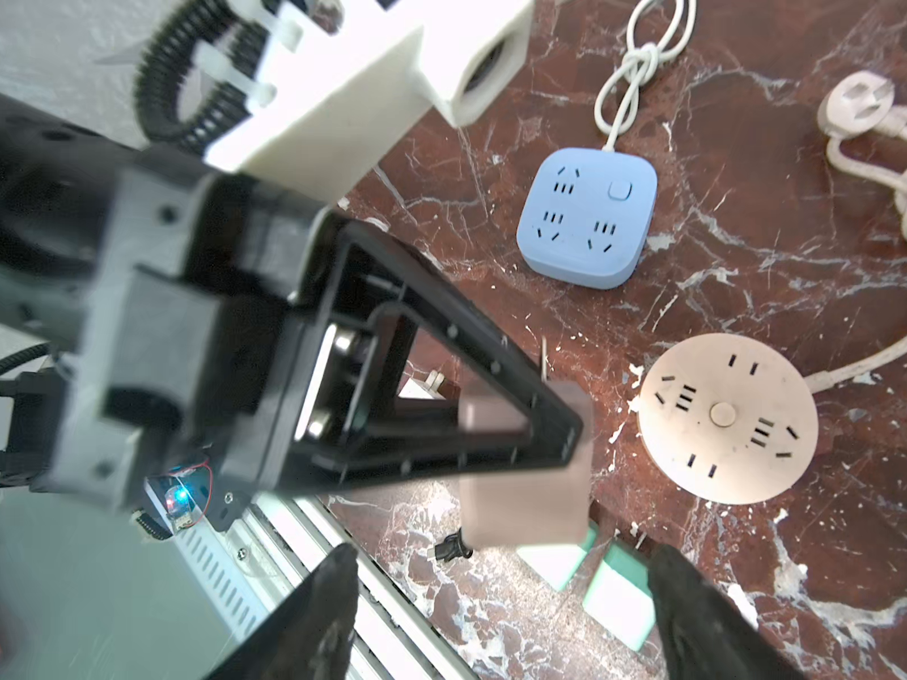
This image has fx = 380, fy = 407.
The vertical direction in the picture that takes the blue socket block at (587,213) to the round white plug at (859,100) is up.
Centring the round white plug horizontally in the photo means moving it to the left.
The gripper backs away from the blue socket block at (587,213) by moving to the left.
